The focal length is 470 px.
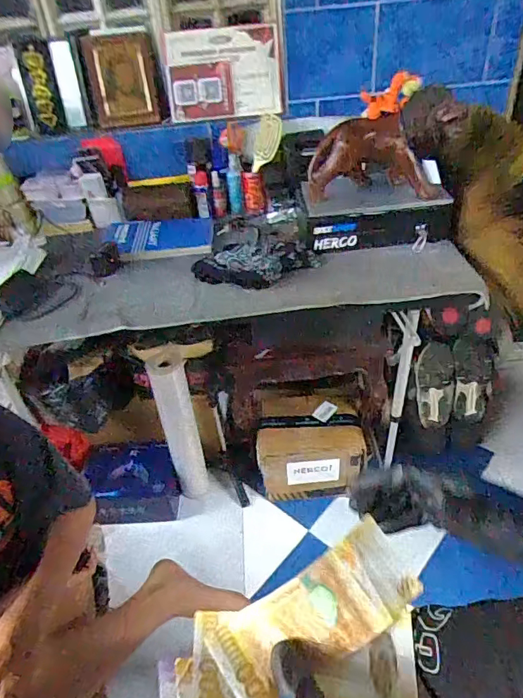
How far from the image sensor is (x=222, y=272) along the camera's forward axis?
101.4 cm

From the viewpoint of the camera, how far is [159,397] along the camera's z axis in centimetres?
131.9

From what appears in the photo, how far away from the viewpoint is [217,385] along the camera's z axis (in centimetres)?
131.9

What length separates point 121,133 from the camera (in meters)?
1.235

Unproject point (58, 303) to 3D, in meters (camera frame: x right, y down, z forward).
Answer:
(-0.434, -0.098, 1.005)

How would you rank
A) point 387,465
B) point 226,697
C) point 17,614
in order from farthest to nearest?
point 387,465 > point 17,614 > point 226,697

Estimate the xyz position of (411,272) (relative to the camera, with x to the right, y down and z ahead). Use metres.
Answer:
(0.324, -0.166, 1.017)

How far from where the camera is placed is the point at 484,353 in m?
1.264

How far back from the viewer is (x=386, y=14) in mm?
1127

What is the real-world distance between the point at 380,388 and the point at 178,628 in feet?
2.606

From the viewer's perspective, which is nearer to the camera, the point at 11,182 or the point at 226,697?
the point at 226,697

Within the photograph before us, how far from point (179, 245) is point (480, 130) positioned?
28.44 inches

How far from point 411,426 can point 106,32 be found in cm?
130.5

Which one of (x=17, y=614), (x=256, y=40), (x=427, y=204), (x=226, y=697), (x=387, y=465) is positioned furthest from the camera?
(x=387, y=465)

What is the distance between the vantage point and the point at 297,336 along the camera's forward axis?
1.243m

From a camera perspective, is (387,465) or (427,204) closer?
(427,204)

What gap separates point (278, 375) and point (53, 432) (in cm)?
63.1

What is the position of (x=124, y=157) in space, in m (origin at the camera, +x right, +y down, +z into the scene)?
(-0.364, -0.508, 1.247)

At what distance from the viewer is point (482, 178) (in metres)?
1.016

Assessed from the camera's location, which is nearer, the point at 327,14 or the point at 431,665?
the point at 431,665

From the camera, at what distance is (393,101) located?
38.67 inches

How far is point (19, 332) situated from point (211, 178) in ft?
2.080

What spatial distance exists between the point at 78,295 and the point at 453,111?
85.5cm
